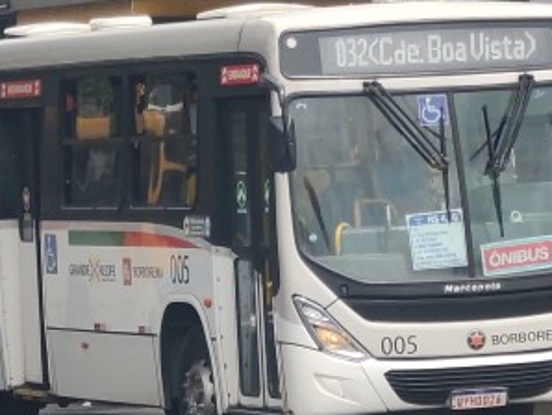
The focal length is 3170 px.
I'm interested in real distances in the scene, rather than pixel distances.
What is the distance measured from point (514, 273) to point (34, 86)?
484 cm

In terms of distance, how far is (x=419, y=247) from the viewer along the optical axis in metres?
19.4

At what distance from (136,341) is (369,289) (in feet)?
8.49

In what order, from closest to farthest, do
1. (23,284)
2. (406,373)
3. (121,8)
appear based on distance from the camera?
(406,373) < (23,284) < (121,8)

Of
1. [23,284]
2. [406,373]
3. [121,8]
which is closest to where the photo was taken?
[406,373]

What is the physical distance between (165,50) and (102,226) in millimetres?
1509

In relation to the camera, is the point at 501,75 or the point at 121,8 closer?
the point at 501,75

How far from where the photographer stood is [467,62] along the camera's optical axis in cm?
1982

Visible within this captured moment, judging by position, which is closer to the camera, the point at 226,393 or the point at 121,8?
the point at 226,393

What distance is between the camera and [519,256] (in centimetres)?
1953

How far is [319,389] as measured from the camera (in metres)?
19.2

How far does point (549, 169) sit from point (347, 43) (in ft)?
4.87

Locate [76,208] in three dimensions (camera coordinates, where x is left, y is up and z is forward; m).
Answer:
(1.39, -0.01, 22.11)

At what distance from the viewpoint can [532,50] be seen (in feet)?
65.7

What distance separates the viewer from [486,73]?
1979 centimetres

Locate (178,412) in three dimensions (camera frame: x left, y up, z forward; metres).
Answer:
(0.64, -1.36, 20.98)

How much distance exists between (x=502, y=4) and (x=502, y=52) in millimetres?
483

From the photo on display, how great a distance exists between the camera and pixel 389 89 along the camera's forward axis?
19628mm

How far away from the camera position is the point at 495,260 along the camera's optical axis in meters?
19.4

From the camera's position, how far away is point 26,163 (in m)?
23.0

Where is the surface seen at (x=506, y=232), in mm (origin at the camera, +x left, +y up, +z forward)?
(-1420, -154, 19525)

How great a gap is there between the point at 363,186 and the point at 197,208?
1434 millimetres

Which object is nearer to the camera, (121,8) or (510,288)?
(510,288)
